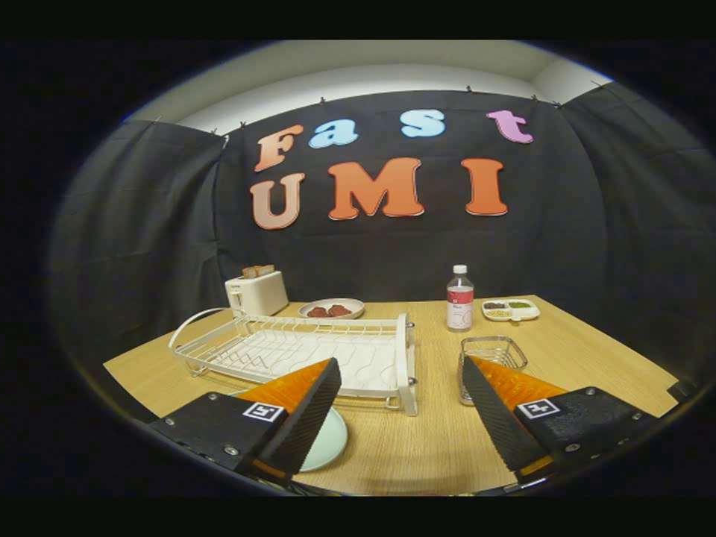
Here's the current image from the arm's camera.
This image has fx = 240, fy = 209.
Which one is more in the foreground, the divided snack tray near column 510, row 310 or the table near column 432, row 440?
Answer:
table
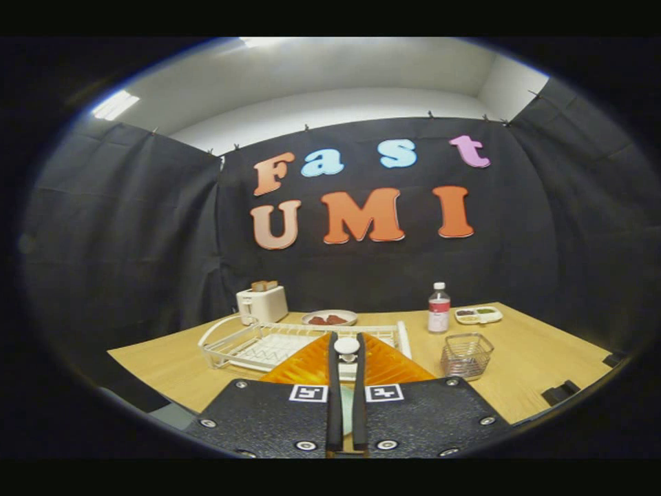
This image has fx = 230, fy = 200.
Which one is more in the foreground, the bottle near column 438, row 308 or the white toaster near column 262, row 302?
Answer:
bottle
